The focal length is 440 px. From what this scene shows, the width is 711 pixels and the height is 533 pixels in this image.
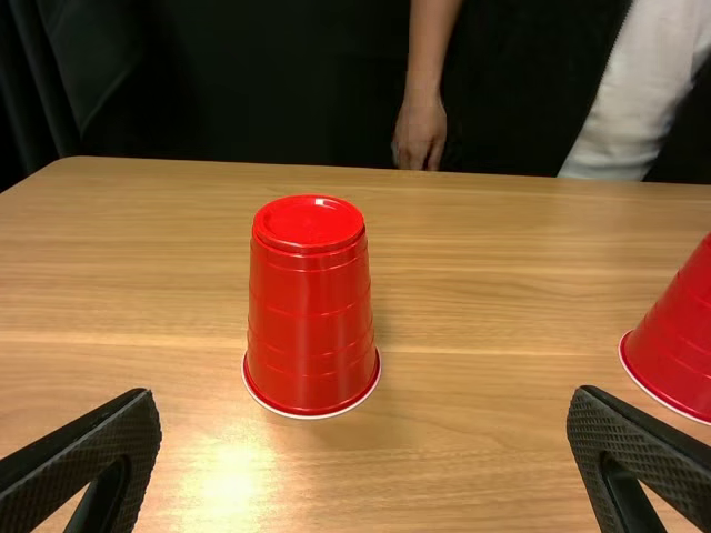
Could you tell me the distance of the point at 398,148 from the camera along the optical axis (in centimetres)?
67.3

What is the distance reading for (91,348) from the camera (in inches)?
11.92

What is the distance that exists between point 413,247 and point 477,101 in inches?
12.37

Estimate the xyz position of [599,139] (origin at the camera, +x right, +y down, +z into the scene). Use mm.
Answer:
(364, -190, 654)

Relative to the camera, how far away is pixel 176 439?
248mm

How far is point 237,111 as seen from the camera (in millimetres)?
664

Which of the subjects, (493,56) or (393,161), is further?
(393,161)

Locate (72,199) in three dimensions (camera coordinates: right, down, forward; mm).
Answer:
(-324, -74, 487)

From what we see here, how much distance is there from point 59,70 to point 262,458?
2.184ft

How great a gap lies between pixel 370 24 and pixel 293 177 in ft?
0.815

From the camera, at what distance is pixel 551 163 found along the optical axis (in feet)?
2.203

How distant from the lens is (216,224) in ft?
1.497

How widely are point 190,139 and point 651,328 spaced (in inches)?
25.72

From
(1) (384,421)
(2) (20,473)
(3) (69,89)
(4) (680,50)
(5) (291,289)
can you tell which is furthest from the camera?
(3) (69,89)

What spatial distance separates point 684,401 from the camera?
27.1 centimetres

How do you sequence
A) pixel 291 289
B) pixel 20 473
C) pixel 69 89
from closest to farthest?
1. pixel 20 473
2. pixel 291 289
3. pixel 69 89

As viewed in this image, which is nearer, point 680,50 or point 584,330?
point 584,330

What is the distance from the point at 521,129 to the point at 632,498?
2.164 ft

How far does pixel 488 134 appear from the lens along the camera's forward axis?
25.74 inches

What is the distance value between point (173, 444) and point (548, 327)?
28.1 cm

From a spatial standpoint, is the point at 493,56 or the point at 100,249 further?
the point at 493,56

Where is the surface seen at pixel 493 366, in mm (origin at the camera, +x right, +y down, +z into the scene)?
(95, 73, 308)

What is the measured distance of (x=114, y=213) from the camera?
466 millimetres
